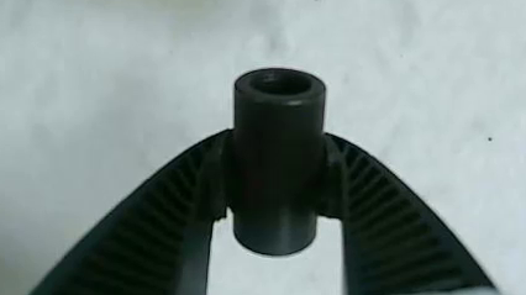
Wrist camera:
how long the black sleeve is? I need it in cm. 4.1
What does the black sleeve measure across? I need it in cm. 2.0
